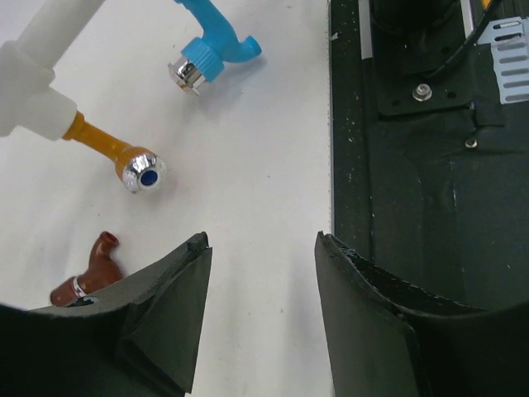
Q: Within 0.03 meters, is the end effector aimed at the blue faucet at [201, 64]?
A: No.
Q: Give the horizontal offset in the image from the fingertips to the pipe at [59, 20].
A: Probably 0.137 meters to the left.
Q: Which way is the brown faucet at [103, 272] from the gripper, left or right?
A: Hmm, left.
Q: Camera distance of the brown faucet at [103, 272]?
A: Approximately 0.312 meters.
